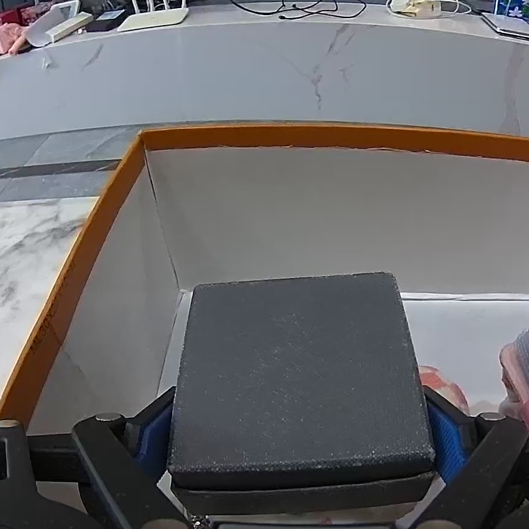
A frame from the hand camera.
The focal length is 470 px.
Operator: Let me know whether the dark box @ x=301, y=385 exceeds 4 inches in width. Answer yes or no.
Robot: no
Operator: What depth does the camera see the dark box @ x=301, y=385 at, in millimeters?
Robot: around 124 millimeters
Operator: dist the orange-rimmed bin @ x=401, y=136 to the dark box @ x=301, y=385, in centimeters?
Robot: around 13.4 centimeters
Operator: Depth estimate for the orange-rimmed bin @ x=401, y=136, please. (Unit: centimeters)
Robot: around 20.6 centimeters
